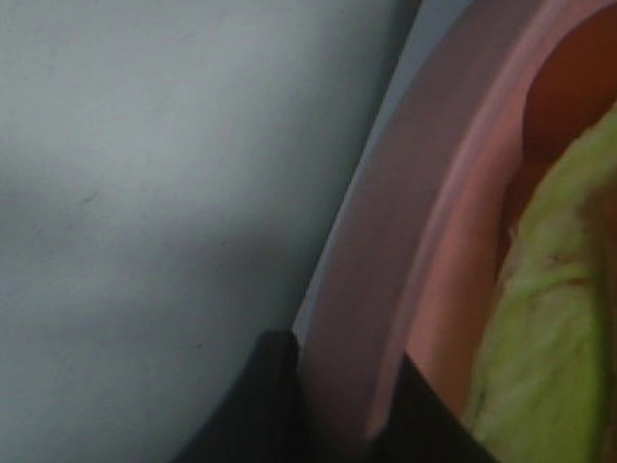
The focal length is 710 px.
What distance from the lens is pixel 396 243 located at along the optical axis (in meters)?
0.088

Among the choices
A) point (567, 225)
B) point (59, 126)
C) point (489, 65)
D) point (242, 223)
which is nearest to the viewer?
point (489, 65)

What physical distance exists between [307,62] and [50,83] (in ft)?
0.214

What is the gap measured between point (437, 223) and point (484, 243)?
0.148 ft

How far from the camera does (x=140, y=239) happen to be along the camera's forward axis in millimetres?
176

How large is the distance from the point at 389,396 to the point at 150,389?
0.112 meters

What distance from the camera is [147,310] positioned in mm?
182

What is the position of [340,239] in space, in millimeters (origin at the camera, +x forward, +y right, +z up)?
(99, 4, -1)

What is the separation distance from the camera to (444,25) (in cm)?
16.8

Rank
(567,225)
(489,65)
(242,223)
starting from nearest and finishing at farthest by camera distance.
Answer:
(489,65), (567,225), (242,223)

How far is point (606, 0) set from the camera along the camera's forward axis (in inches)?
5.13

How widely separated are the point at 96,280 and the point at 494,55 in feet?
0.383

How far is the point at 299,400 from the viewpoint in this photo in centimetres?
9.8

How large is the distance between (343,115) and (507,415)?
9.8cm

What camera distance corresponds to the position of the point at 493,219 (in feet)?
0.418

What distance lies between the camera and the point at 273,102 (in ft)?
0.605

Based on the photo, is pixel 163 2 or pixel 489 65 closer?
pixel 489 65

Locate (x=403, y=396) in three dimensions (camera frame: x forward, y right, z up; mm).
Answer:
(94, 12, -21)

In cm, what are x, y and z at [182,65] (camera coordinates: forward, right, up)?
(16.9, -3.0, 4.0)

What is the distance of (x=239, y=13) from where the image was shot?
17.3 centimetres

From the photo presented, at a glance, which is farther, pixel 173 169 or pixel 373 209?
pixel 173 169

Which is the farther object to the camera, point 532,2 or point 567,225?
point 567,225

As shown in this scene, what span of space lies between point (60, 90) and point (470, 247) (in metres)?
0.094
